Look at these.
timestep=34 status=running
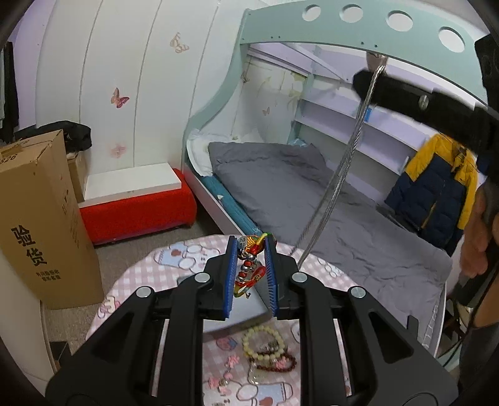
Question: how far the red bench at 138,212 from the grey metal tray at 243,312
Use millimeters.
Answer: 959mm.

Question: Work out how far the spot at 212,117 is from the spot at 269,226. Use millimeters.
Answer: 925mm.

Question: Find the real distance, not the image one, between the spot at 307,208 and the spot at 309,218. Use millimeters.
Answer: 84mm.

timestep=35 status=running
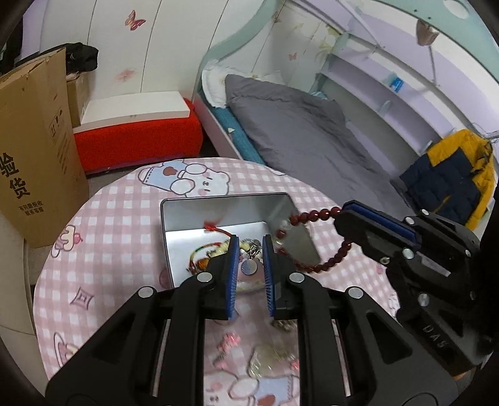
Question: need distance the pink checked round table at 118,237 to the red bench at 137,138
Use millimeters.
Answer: 878mm.

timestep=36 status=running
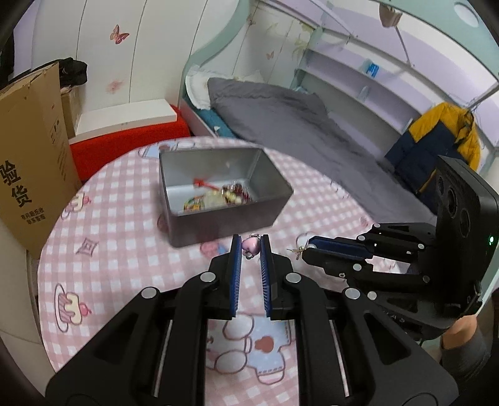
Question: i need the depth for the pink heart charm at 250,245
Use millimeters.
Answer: 114mm.

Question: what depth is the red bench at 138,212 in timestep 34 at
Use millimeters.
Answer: 980mm.

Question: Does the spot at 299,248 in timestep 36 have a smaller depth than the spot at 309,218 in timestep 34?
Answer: Yes.

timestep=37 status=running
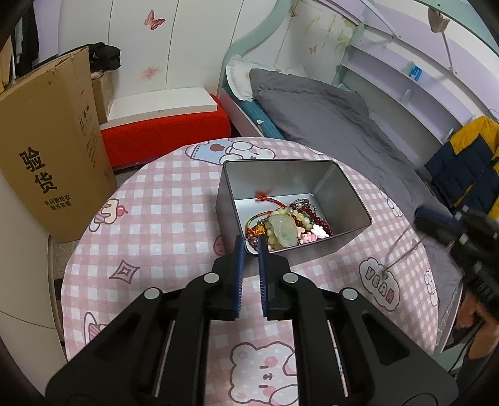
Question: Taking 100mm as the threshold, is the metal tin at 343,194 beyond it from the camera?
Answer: Yes.

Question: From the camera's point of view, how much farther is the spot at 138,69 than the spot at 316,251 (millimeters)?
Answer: 676mm.

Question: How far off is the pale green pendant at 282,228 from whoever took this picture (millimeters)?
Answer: 196mm.

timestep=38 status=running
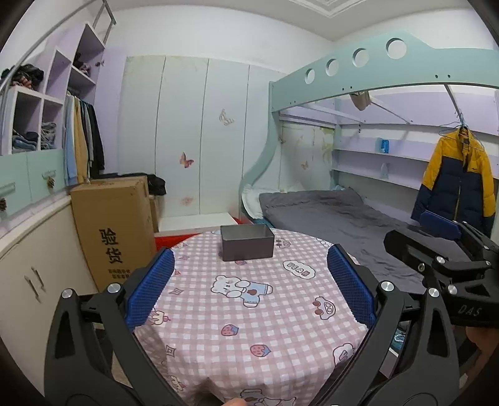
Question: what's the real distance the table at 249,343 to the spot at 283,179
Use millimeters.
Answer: 1774mm.

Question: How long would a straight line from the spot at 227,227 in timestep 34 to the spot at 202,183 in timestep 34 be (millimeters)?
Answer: 344mm.

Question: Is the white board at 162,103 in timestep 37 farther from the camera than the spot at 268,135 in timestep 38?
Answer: No.

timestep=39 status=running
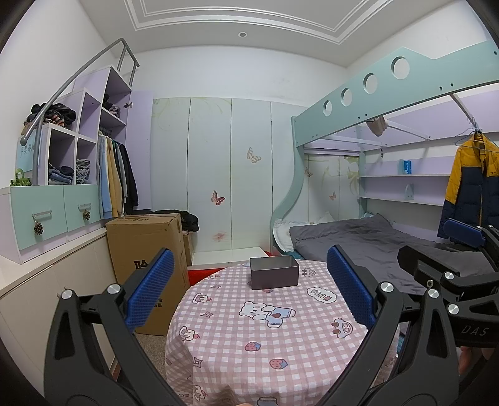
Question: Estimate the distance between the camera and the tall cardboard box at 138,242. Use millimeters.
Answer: 916mm.

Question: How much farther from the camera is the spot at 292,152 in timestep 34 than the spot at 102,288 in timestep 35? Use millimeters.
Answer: 1399mm.

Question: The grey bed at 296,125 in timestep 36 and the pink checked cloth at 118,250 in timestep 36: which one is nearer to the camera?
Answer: The pink checked cloth.

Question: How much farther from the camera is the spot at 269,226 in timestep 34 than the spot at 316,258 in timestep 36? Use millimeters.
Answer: 714mm.

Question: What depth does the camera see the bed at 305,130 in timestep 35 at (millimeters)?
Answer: 1010mm.

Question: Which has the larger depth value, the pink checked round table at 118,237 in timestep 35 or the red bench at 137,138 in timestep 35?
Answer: The red bench.

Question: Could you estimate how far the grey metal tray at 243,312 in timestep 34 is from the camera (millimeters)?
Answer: 275mm.

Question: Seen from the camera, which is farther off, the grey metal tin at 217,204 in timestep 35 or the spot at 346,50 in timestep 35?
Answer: The spot at 346,50 in timestep 35.

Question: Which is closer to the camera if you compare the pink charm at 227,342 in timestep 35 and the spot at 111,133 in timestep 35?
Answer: The pink charm at 227,342 in timestep 35.

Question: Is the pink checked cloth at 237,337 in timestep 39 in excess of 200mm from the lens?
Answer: Yes.

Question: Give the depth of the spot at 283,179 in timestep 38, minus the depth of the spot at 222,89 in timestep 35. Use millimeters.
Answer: 900mm.

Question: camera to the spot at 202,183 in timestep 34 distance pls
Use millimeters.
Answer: 1176mm.

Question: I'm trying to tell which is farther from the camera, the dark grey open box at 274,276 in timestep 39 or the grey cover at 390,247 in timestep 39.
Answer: The grey cover.

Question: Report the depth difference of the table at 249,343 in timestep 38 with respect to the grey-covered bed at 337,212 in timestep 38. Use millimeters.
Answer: -1192mm.

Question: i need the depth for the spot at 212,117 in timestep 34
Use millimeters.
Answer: 1330mm.

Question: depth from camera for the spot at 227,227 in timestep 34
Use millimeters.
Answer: 1004mm.

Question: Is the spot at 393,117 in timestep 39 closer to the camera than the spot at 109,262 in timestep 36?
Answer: No.

